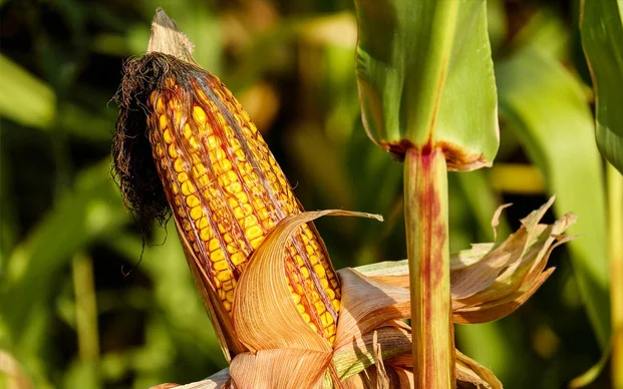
Find the true width of the dried husk leaf near <274, 296>.
[1] 0.05 meters [2] 0.02 meters [3] 0.12 meters
Answer: 1
I'm curious how wide the corn cob is.
[1] 0.02 meters [2] 0.06 meters [3] 0.10 meters [4] 0.03 meters
Answer: 2
Which one is less deep in the scene, the papery husk near <493, 270> or the green leaf near <562, 162>?
[1] the green leaf [2] the papery husk
Answer: 2
Width across the papery husk near <493, 270>, please.
[1] 0.02 meters [2] 0.05 meters [3] 0.04 meters
Answer: 2
